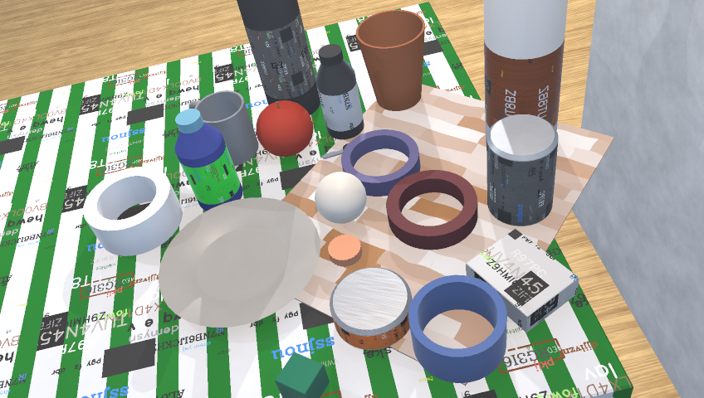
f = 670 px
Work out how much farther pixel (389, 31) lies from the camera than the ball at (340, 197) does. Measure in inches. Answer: 6.5 inches
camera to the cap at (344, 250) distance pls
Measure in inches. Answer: 30.3 inches
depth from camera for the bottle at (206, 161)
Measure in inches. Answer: 31.6 inches
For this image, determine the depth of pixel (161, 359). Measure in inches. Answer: 28.4 inches
